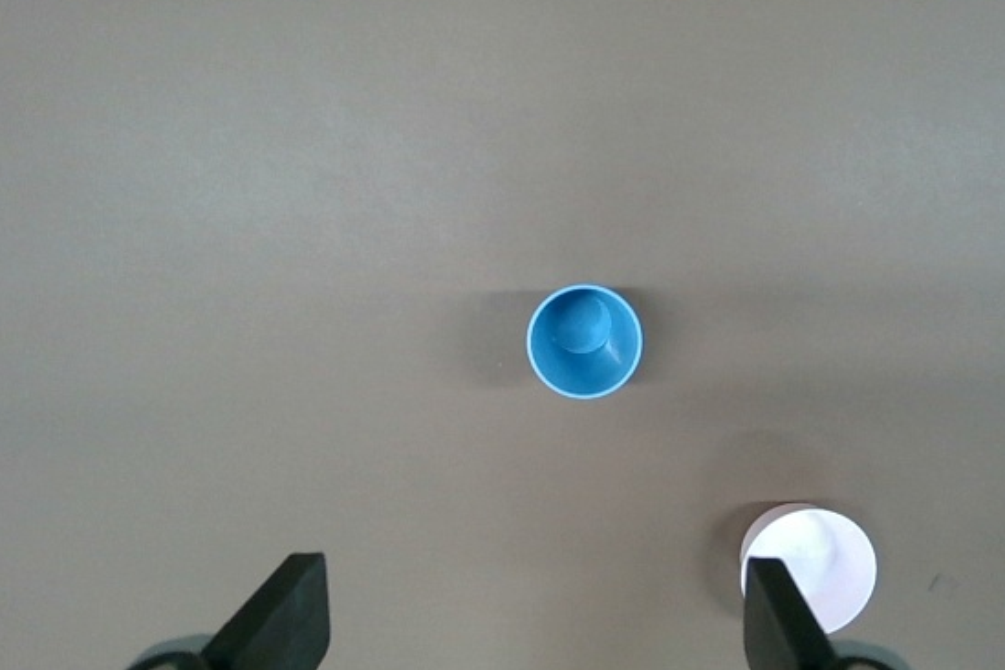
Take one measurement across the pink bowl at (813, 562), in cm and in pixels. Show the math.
Physical size ~ 11.9 cm
Opposite edges: (747, 532), (873, 592)
Size in pixels = sqrt((873 - 747)**2 + (592 - 532)**2) = 140 px
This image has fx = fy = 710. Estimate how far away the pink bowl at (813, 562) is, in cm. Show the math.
Distance from the camera = focal length * physical size / size in pixels = 710 * 11.9 / 140 = 60.4 cm
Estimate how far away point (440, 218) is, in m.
0.60
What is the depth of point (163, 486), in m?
0.63
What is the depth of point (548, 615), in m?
0.66
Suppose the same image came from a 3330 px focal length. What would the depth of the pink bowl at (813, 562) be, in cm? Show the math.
Distance from the camera = focal length * physical size / size in pixels = 3330 * 11.9 / 140 = 283.1 cm
